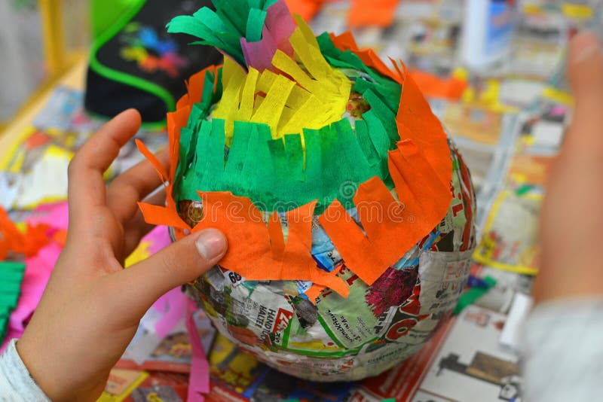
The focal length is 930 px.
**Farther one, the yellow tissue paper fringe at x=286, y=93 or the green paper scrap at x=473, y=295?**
The green paper scrap

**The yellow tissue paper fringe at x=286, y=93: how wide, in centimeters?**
Approx. 8 centimeters

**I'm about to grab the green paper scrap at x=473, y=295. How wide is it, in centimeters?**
Approx. 1 centimeter

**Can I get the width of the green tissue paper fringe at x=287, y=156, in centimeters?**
Approx. 12 centimeters

